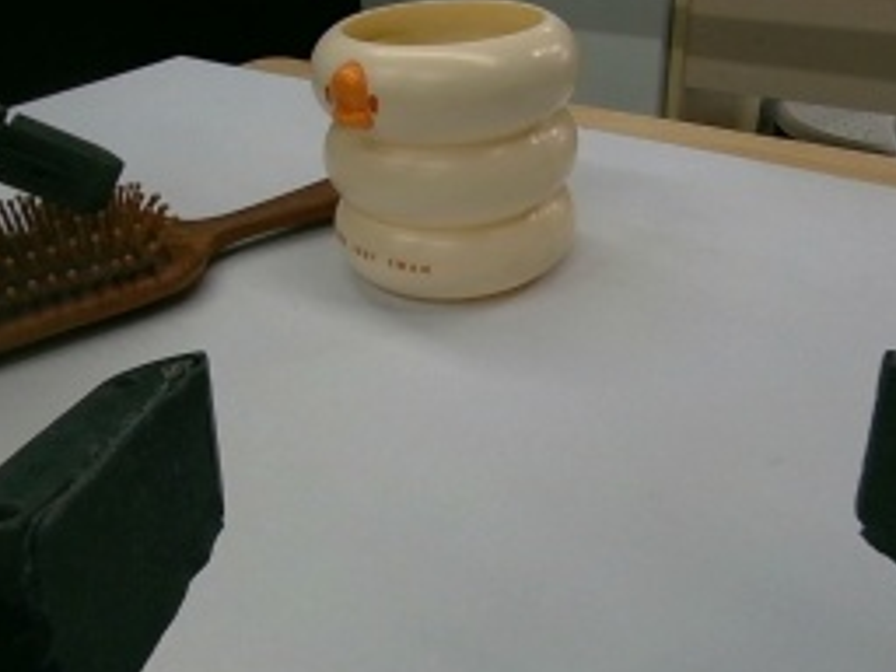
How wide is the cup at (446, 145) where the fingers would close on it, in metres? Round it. ~0.09 metres.
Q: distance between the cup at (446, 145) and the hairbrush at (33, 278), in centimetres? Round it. ~17 centimetres.
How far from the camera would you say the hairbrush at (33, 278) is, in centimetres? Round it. ~29 centimetres.
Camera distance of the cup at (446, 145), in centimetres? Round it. ~27 centimetres.
